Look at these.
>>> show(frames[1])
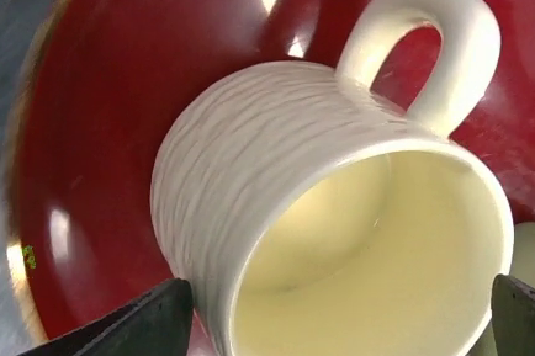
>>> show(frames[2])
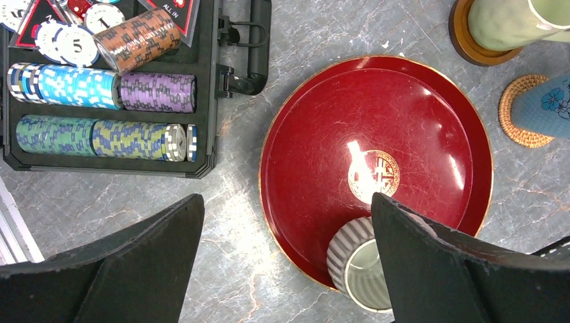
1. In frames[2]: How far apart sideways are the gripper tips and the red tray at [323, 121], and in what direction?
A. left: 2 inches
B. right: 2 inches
B
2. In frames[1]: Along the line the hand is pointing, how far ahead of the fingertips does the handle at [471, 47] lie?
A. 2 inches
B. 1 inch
A
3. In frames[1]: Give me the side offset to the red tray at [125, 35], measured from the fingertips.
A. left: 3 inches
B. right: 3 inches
A
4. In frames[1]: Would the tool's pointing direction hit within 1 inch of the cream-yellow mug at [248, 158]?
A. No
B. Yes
A
